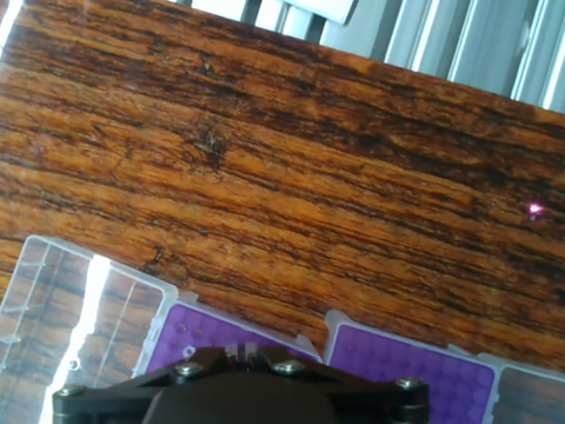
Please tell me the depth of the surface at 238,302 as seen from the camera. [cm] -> 31.3 centimeters
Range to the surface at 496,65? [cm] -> 32.6 centimeters
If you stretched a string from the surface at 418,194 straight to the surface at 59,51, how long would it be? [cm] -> 23.0 centimeters
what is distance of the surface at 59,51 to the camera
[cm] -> 31.2 centimeters
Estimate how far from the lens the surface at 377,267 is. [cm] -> 31.7 centimeters
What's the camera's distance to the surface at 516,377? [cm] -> 31.7 centimeters
